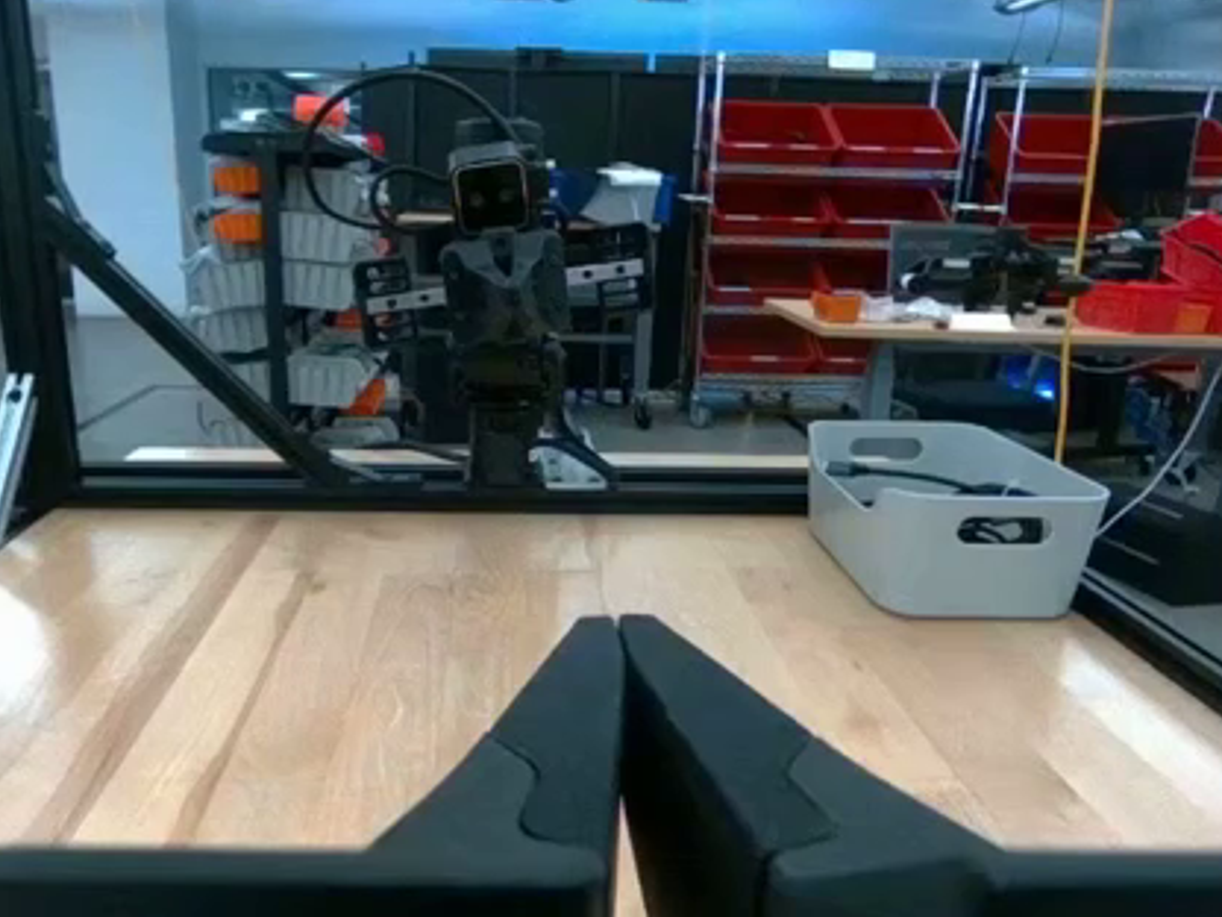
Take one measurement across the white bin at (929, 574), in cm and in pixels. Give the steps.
True size ≈ 18.1 cm
Opposite edges: (812, 520), (1100, 520)
Size in the image = 1100 - 812 = 288 px
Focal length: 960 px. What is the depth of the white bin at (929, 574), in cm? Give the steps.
Depth = focal length * true size / size in the image = 960 * 18.1 / 288 = 60.3 cm
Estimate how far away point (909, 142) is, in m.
4.24
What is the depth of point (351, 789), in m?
0.40
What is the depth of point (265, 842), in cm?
36.9
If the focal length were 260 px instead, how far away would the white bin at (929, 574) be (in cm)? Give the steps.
Depth = focal length * true size / size in the image = 260 * 18.1 / 288 = 16.3 cm
